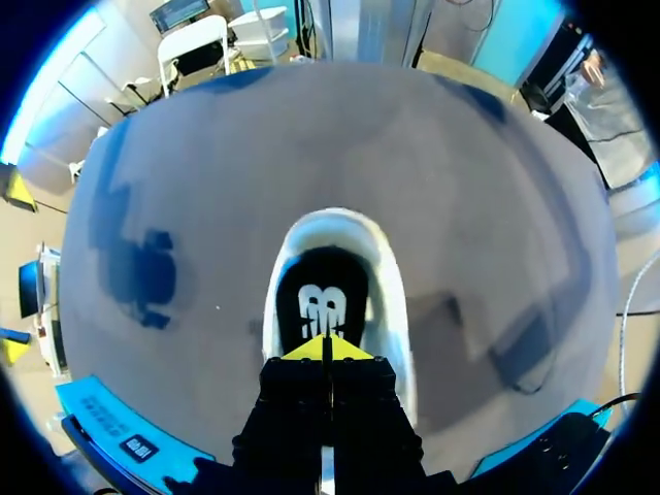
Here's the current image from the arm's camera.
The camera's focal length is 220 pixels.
<question>When you look at this photo, can you tell me which of the two, pixel 450,124 or pixel 476,407, is positioned farther away from the camera that took it?</question>
<answer>pixel 450,124</answer>
<question>Please tell me the depth of pixel 168,281 as seen from the camera. (Unit: m) A rough figure will do.</question>
<answer>0.22</answer>
<question>depth from camera for pixel 419,107
(Unit: m) A rough figure will do.</question>
<answer>0.24</answer>
<question>Please estimate how far pixel 450,124 lies from pixel 168,281. (Unit: m) A rough figure will do.</question>
<answer>0.43</answer>
<question>How far away does pixel 215,353 sit from the point where this was shot? (Unit: m) A rough figure will do.</question>
<answer>0.20</answer>
<question>Tell me how far into the scene pixel 471,385 sits, measured from the camera. (Unit: m) A rough figure will do.</question>
<answer>0.18</answer>
